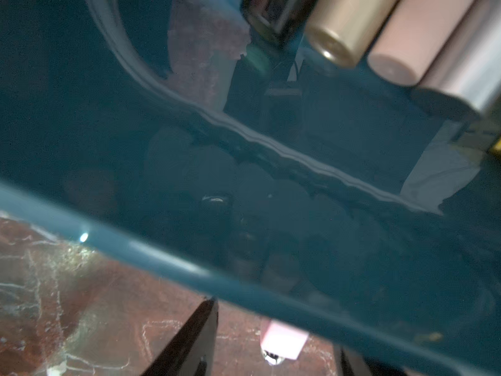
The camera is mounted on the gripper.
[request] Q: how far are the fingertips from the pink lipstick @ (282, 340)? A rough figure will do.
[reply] around 2 cm
